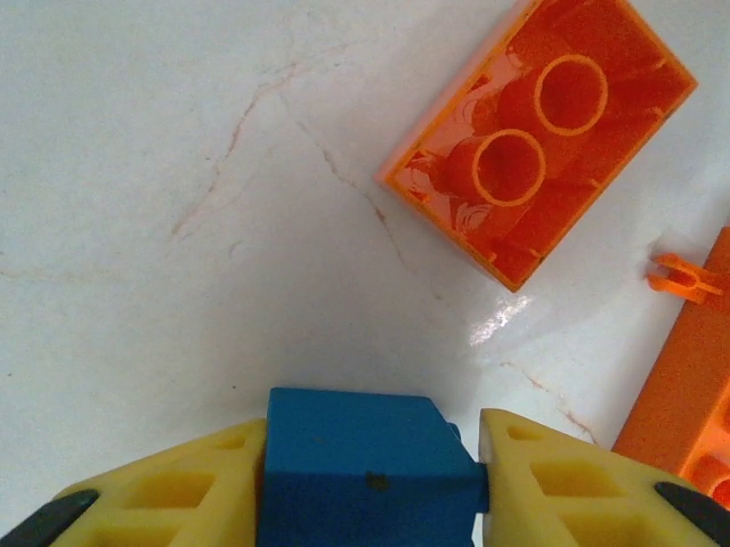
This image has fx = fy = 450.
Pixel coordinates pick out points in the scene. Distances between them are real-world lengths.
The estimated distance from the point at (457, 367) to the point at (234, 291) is 55 millimeters.
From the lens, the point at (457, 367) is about 108 millimeters away.
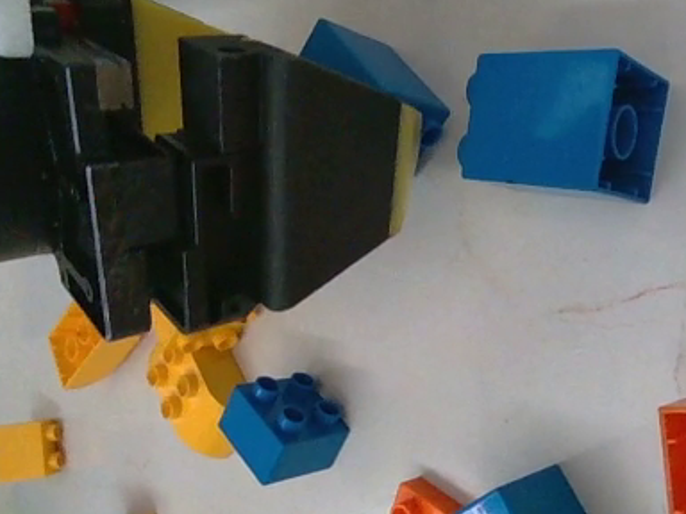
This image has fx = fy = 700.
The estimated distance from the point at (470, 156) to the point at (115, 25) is 88 millimeters.
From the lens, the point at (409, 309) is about 232 millimeters away.
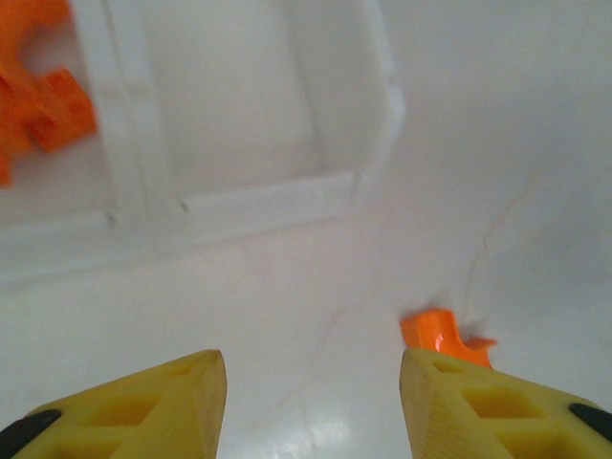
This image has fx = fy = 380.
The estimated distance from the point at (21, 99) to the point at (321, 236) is 166 millimeters.
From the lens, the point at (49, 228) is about 148 millimeters away.
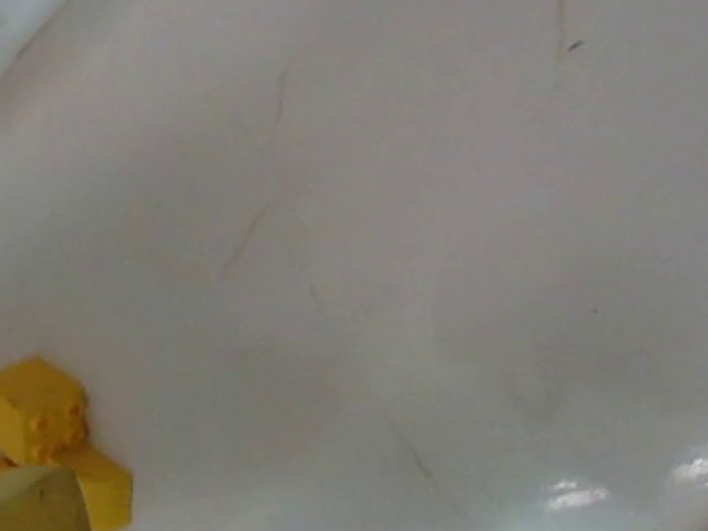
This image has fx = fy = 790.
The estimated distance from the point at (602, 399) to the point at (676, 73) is 99 millimeters.
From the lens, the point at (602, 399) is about 232 millimeters away.
